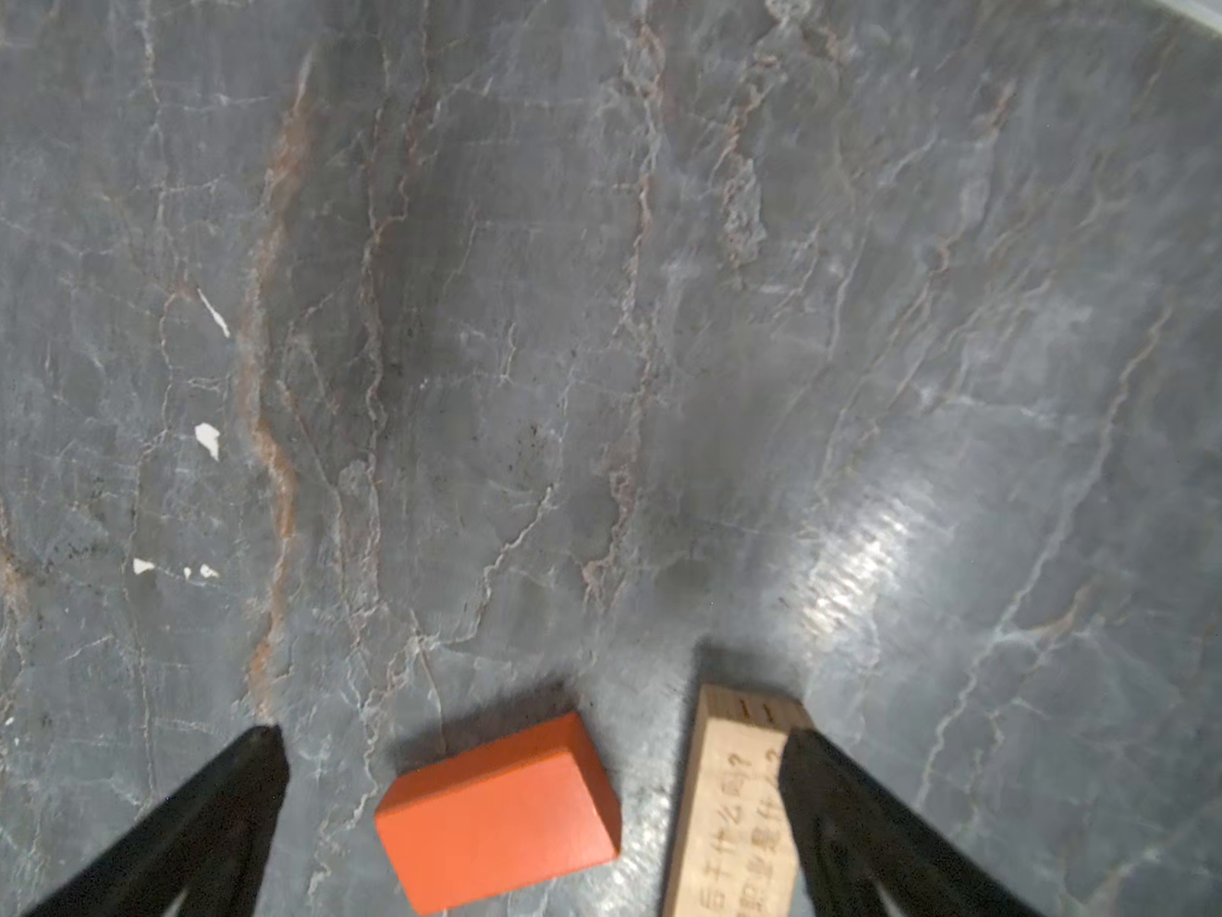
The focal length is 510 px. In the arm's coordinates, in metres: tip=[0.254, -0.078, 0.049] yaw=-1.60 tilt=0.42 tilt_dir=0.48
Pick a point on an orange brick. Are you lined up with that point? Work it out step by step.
Orange brick: pixel (499, 819)
Where the gripper would land: (579, 648)
Gap right in the picture ≈ -0.018 m
Gap up in the picture ≈ -0.039 m
Picture right, in the arm's axes = (cos(yaw), sin(yaw)) = (cos(-1.60), sin(-1.60)) = (-0.029, -1.000)
Picture up, in the arm's axes = (-sin(yaw), cos(yaw)) = (1.000, -0.029)
Move = gap right * picture right + gap up * picture up = -0.018 * (-0.029, -1.000) + (-0.039) * (1.000, -0.029) = (-0.038, 0.019) m
Target = tip + move = (0.254, -0.078) + (-0.038, 0.019) = (0.216, -0.059) m
Length of the move = sqrt((-0.038)^2 + 0.019^2) = 0.042 m
Lined up (within 0.02 m)? 0.042 >= 0.02, so no
